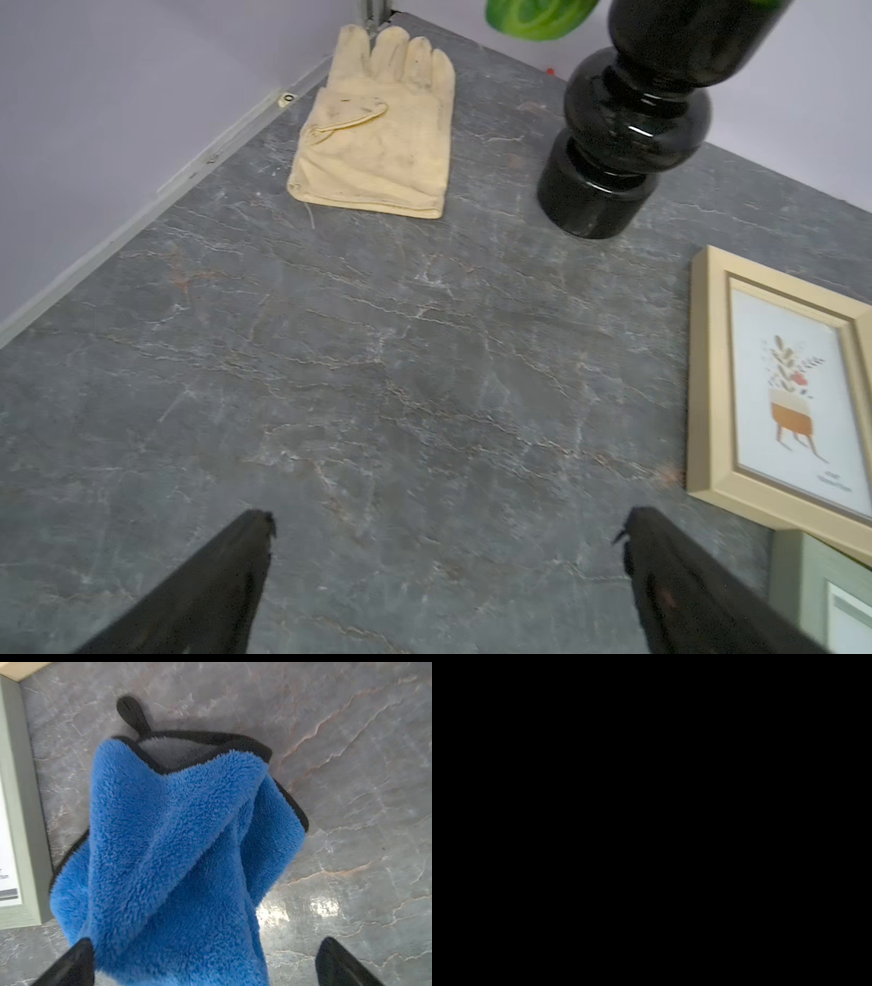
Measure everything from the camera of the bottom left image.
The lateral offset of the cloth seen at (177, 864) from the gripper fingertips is 1.5 centimetres to the left.
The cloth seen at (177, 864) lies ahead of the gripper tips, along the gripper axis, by 2.6 centimetres.
